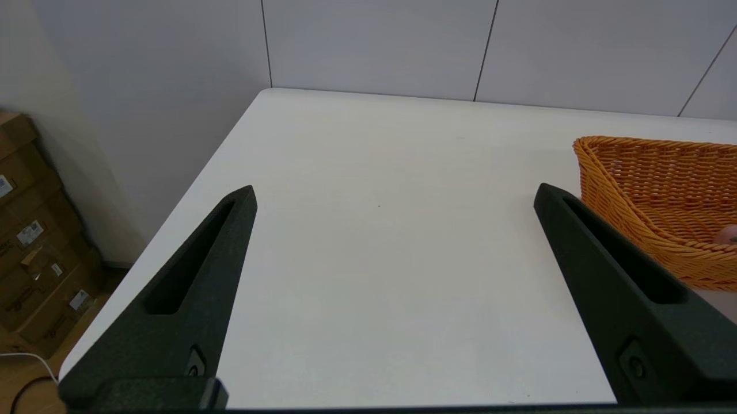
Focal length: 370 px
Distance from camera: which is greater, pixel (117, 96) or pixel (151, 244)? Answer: Pixel (117, 96).
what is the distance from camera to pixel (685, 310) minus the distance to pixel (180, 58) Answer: -58.3 centimeters.
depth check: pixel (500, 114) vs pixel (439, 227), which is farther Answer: Pixel (500, 114).
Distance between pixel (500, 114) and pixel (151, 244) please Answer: 58.5 centimeters.
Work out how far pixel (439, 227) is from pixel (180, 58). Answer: 55.9 centimeters.
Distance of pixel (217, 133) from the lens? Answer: 75.7 centimeters.
